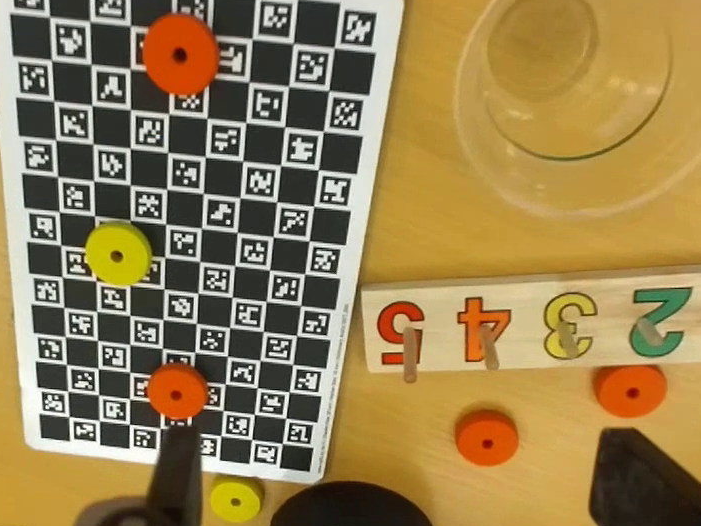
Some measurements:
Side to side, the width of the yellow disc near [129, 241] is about 4 cm.
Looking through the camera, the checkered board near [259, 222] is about 40 cm away.
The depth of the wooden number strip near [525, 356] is 41 cm.
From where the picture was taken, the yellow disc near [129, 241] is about 40 cm away.
